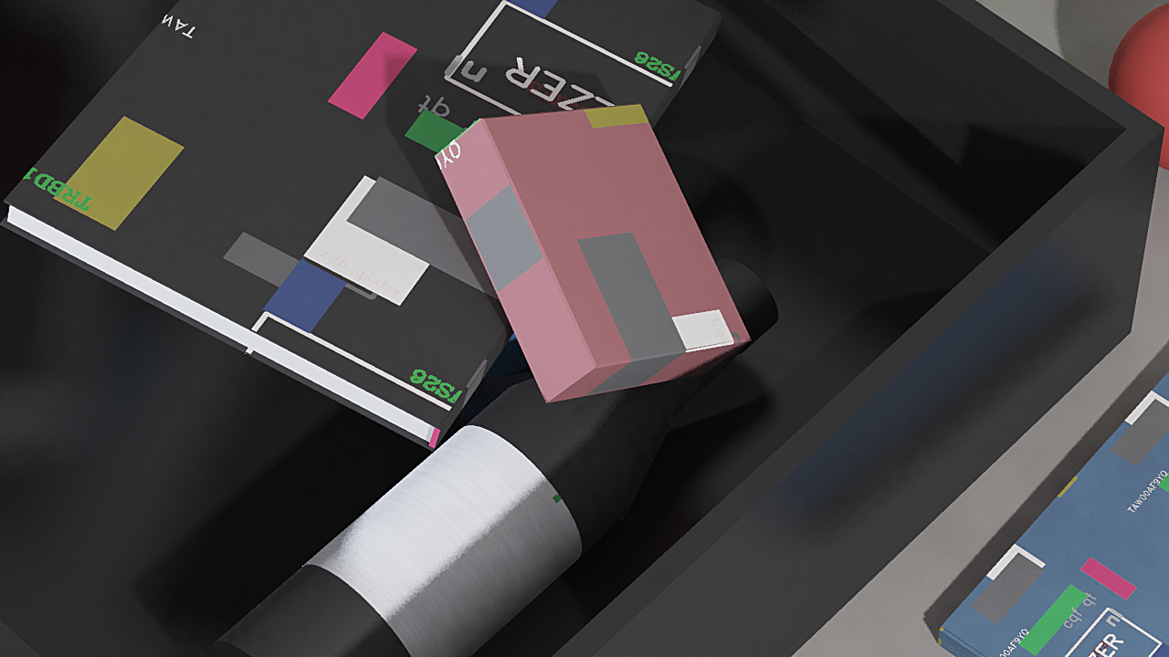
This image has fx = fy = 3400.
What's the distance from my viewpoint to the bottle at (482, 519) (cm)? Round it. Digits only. 113
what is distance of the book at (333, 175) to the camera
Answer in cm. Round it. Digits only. 115
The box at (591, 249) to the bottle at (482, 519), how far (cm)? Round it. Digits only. 10
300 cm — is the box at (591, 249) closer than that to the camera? Yes.
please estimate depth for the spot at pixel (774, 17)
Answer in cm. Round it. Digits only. 126
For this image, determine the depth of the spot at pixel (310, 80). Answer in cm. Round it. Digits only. 117
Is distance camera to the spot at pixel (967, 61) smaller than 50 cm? No.
